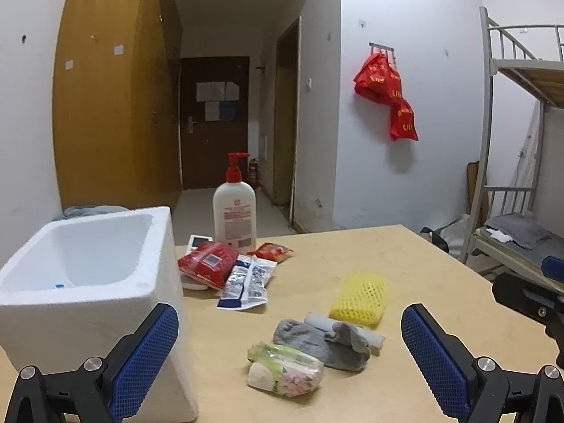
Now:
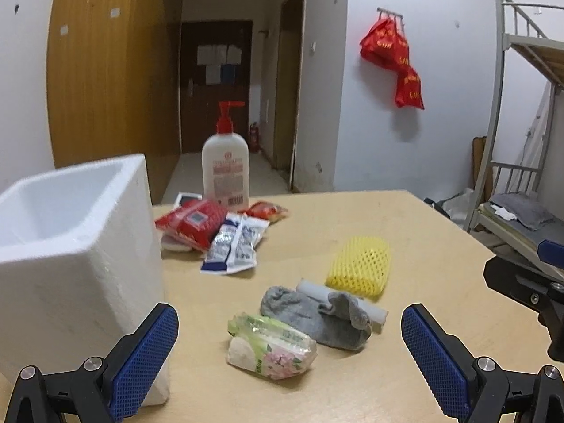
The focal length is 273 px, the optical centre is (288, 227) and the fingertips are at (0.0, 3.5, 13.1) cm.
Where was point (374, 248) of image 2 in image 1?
[371, 283]
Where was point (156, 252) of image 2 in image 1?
[181, 293]
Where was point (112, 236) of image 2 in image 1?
[160, 284]
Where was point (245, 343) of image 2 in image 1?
[263, 367]
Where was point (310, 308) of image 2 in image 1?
[317, 337]
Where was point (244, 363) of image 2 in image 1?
[263, 384]
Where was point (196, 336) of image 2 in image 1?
[219, 363]
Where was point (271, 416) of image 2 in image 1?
out of view
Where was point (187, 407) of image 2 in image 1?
out of view
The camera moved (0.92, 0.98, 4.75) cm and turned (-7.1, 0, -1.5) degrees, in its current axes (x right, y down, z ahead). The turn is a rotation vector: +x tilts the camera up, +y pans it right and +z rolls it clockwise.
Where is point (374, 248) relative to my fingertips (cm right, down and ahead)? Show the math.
Same point in image 1: (371, 283)
Lens distortion: small
Without the rotation = (371, 283) rotated by (7.1, 0, 1.5) degrees = (368, 251)
Parallax in x = 368 - 374 = -6 px, too small to triangulate
Depth by eye ≈ 36.7 cm
Right of the camera ≈ 11.9 cm
Down from the camera ≈ 3.0 cm
Offset = (right, down, depth) - fingertips = (11.9, 3.0, 36.7) - (0.0, 3.5, 13.1) = (11.9, -0.5, 23.6) cm
Between the fingers? no
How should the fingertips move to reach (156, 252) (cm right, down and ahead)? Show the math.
Same point in image 1: (181, 293)
Lens distortion: too large to triangulate
Depth by eye ≈ 27.0 cm
Right of the camera ≈ -14.3 cm
Down from the camera ≈ 2.8 cm
Offset = (right, down, depth) - fingertips = (-14.3, 2.8, 27.0) - (0.0, 3.5, 13.1) = (-14.3, -0.7, 13.9) cm
Between the fingers? no
